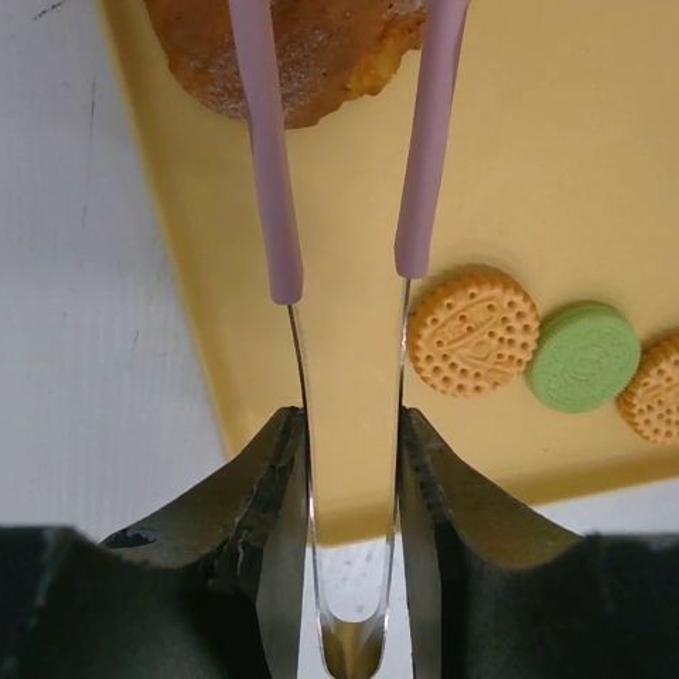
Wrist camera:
If a person has spotted the orange macaron, is looking leftward in the picture the right advice for finding the brown pastry?
A) yes
B) no
A) yes
Sliding the orange macaron straight sideways out of the frame, which way is the shorter trip, left or right?
A) right
B) left
A) right
If the photo were flipped upside down, which of the orange macaron or the brown pastry would end up nearer the top edge?
A) the brown pastry
B) the orange macaron
B) the orange macaron
Reading the photo as a north-up map, which of the orange macaron or the brown pastry would you reach first when walking in from its southern edge?
A) the brown pastry
B) the orange macaron
B) the orange macaron
